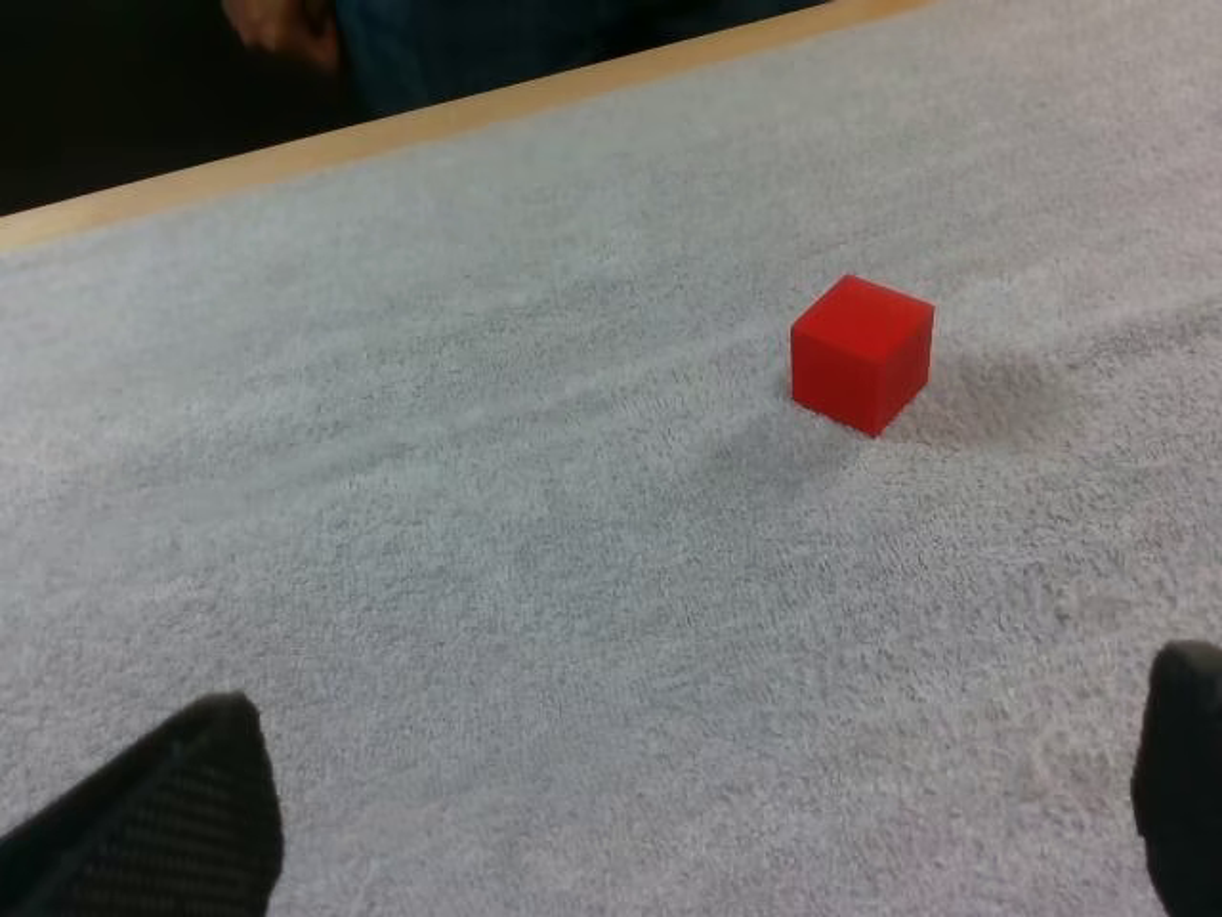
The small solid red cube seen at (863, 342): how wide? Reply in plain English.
I'd estimate 5.5 cm.

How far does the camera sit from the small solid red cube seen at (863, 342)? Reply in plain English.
Looks like 41.3 cm.

